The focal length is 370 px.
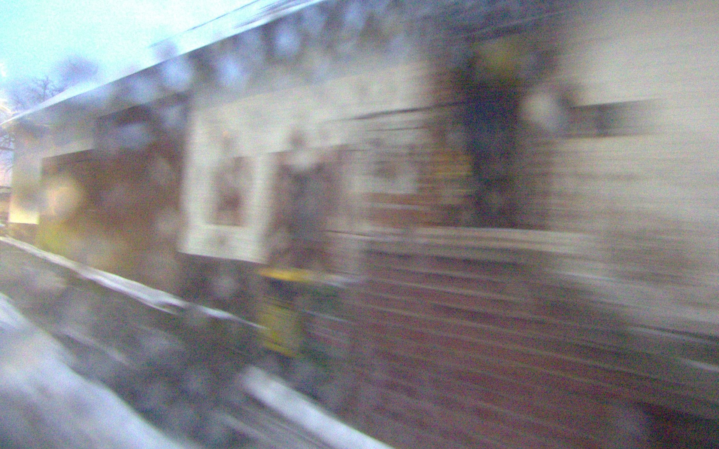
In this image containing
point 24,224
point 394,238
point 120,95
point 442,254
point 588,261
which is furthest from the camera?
point 24,224

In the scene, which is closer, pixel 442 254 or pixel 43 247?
pixel 442 254

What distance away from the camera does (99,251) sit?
7.49 m

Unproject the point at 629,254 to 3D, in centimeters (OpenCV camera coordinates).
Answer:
(203, 15, 279)

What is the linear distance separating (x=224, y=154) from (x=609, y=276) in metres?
4.91

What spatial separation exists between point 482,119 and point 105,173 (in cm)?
806

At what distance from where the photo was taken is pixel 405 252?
240 centimetres

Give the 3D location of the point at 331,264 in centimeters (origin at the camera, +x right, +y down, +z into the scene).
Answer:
(-33, 33, 418)

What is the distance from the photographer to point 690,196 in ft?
8.64

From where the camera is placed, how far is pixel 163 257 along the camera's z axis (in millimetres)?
6303

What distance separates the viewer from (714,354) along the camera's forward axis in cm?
247

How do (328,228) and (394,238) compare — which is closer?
(394,238)

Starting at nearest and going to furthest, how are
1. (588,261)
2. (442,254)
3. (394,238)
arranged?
(442,254)
(394,238)
(588,261)

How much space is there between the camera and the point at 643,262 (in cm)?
272

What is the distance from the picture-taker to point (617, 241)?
9.27ft

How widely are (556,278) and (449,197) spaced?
2508 millimetres

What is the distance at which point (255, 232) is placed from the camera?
16.4ft

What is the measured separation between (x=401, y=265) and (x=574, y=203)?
163cm

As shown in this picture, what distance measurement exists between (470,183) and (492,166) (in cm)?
30

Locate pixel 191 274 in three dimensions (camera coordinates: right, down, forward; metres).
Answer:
(-2.64, 0.59, 5.77)

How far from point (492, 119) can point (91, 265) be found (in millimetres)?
8518

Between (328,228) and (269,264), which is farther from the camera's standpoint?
(269,264)

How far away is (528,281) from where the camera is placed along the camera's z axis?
2003 mm
